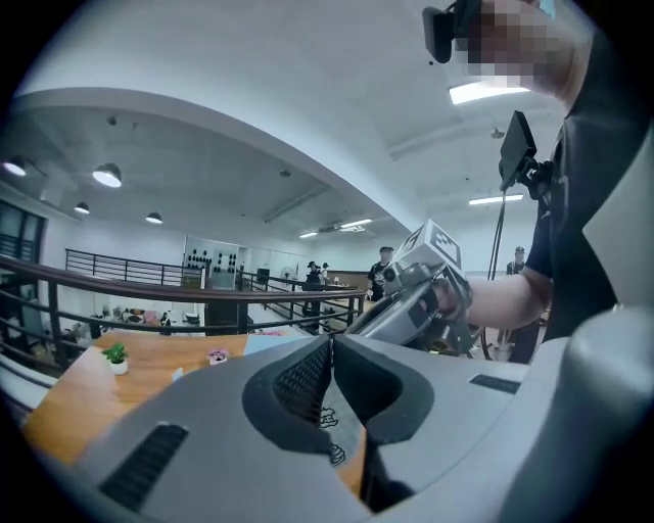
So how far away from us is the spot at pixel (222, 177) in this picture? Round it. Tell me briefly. Roughly 11 feet from the viewpoint.
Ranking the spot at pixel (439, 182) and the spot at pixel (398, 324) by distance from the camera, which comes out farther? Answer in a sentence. The spot at pixel (439, 182) is farther.
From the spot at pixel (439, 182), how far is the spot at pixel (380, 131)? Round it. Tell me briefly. Just about 6 feet.
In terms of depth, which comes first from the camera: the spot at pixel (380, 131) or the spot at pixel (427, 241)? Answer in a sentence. I'd say the spot at pixel (427, 241).
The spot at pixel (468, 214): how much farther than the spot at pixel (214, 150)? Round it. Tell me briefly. 4 feet more distance.
